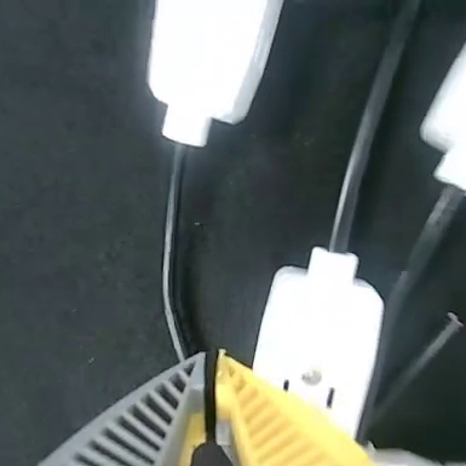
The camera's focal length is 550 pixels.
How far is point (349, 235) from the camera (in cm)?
14.5
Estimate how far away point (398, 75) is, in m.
0.135
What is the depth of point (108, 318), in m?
0.153
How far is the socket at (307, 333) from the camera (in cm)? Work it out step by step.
Real size ≈ 3.0 cm
Edges: (262, 323), (376, 350)
Size in pixels = √((376 − 262)² + (350 − 323)²) = 117 px
Depth = focal length × real size / size in pixels = 550 × 3.0 / 117 = 14.1 cm
